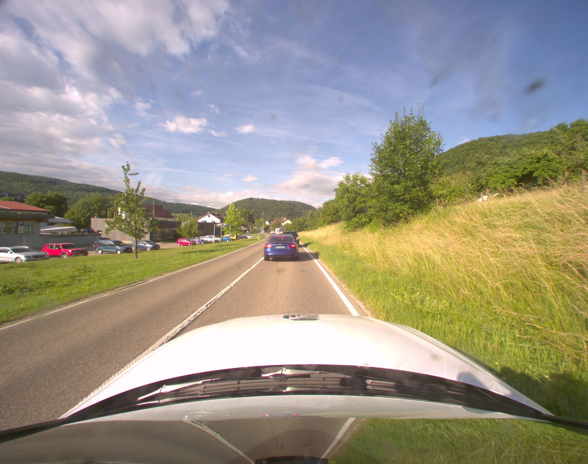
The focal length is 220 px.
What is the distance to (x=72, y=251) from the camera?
2261 centimetres

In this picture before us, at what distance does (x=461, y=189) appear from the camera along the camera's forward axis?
3221 cm

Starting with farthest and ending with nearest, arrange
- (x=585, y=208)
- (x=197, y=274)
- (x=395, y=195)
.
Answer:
(x=395, y=195), (x=197, y=274), (x=585, y=208)

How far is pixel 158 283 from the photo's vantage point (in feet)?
21.5

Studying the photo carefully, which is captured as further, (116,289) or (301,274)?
(301,274)

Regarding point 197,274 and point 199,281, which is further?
point 197,274

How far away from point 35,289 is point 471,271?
1258cm

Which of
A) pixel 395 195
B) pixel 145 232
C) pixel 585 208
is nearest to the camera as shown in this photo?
pixel 585 208

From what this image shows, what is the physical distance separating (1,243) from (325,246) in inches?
1647

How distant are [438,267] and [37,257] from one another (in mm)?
31203

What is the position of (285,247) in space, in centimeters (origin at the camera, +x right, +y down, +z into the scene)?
(-62, 81, 1085)

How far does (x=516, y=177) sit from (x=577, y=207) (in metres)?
24.5

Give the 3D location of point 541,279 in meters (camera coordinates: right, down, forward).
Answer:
(4.20, 0.83, 3.80)

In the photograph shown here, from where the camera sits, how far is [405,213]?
15039 millimetres

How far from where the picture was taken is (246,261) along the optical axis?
37.5 ft

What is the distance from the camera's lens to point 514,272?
4341mm

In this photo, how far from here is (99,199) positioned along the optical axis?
252 feet

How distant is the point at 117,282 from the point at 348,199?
1820cm

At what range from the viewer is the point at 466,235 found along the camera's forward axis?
24.3 feet

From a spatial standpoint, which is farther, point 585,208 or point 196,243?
point 196,243

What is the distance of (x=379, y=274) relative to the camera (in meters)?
6.54

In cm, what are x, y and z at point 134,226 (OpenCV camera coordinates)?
(-1260, -32, 1694)

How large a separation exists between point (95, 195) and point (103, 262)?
8508 cm
